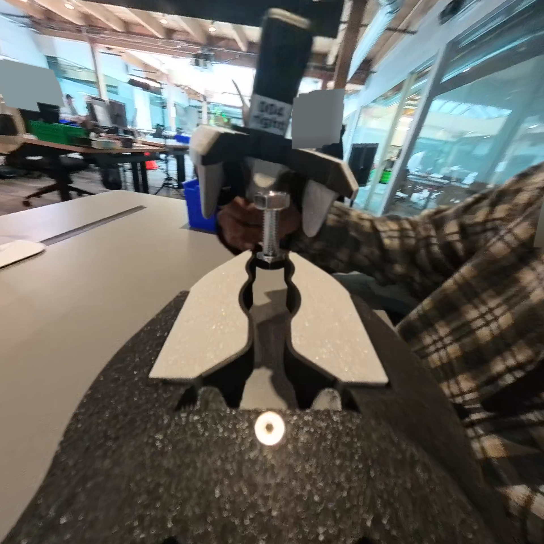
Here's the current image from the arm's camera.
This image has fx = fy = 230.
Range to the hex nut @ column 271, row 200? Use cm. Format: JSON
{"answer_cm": 11.2}
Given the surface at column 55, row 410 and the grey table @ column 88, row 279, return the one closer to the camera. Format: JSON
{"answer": "surface at column 55, row 410"}
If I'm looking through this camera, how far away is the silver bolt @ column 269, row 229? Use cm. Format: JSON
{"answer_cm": 12.0}
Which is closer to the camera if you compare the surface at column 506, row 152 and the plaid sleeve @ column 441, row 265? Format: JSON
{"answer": "plaid sleeve @ column 441, row 265"}
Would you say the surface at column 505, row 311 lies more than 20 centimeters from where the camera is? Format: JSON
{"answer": true}
